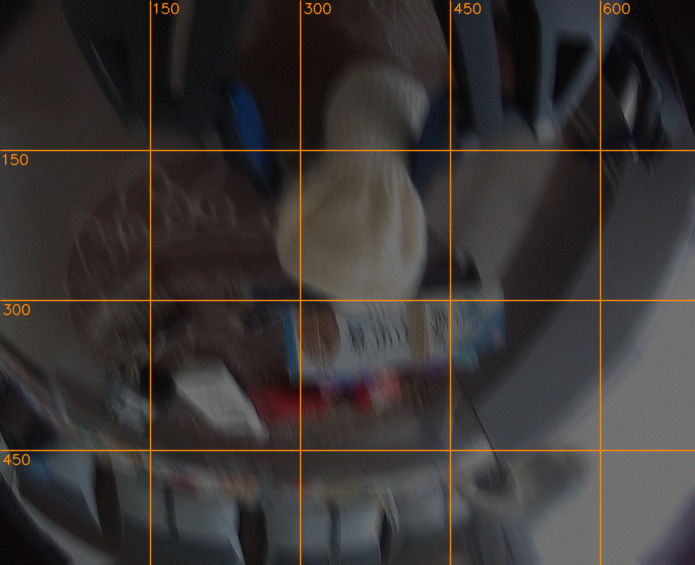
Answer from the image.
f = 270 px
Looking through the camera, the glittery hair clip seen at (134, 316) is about 124 mm away.
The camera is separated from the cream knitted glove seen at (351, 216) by 91 mm.
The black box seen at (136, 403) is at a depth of 151 mm.
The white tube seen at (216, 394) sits 179 mm from the camera.
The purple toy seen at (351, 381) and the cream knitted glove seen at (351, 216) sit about 134 mm from each other.
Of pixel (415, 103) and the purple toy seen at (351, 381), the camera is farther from the purple toy seen at (351, 381).
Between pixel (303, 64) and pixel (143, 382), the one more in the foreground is pixel (303, 64).
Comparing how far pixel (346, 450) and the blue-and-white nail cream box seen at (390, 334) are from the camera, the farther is pixel (346, 450).
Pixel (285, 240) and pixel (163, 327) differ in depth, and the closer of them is pixel (285, 240).
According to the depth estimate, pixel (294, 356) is 140 mm from the camera.
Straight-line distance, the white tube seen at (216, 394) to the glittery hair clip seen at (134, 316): 94 mm.
